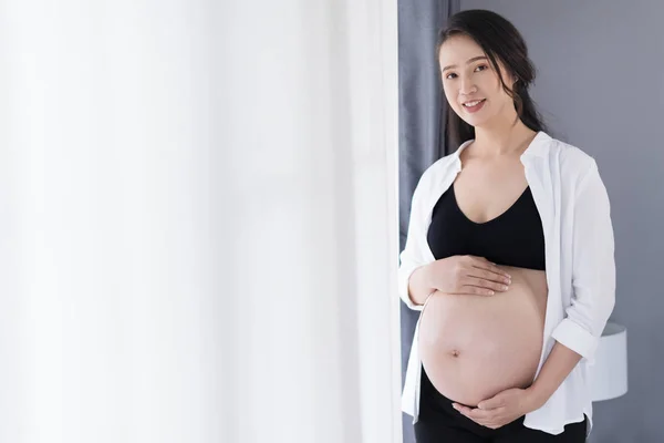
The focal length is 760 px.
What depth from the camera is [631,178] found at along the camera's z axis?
237cm

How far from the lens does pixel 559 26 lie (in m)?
2.49

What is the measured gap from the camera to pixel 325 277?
113 centimetres

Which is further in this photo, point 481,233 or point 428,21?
point 428,21

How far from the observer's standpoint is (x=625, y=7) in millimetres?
2355

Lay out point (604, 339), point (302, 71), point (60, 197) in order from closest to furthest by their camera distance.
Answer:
1. point (60, 197)
2. point (302, 71)
3. point (604, 339)

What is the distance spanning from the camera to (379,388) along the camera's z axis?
127 centimetres

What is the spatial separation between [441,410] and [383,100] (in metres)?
0.70

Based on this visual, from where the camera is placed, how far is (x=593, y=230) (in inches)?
58.0

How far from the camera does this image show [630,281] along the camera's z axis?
7.86 ft

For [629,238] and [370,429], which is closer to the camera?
[370,429]

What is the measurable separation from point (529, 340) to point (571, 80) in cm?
125

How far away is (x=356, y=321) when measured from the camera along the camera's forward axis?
47.3 inches

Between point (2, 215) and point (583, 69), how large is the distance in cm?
219

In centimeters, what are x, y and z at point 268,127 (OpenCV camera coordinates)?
(-8, -12, 98)

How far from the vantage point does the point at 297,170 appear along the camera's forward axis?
104 centimetres

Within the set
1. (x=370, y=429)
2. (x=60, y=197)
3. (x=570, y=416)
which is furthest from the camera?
(x=570, y=416)

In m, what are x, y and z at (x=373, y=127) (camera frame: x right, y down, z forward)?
(0.07, -0.15, 1.24)

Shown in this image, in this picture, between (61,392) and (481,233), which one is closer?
(61,392)

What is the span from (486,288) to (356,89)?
0.55 m

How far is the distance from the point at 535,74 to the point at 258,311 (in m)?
0.99

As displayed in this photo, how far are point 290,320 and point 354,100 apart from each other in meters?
0.37

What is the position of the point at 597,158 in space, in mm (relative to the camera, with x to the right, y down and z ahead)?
(853, -201, 2443)
